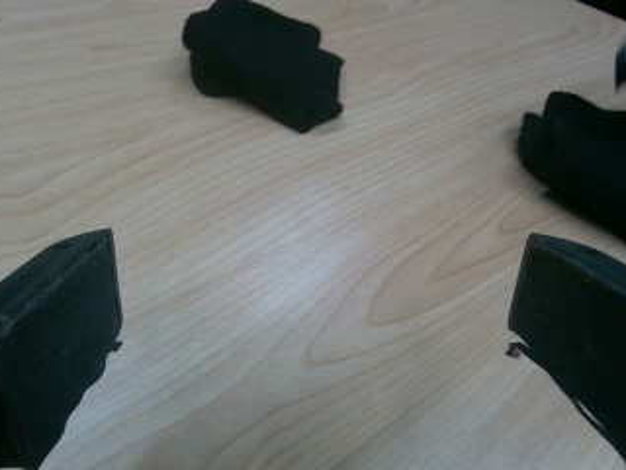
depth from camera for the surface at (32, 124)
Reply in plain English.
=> The depth is 0.185 m.
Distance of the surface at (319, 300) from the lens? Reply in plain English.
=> 0.154 m.
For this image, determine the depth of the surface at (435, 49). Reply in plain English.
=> 0.336 m.
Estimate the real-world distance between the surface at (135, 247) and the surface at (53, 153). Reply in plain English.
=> roughly 0.067 m
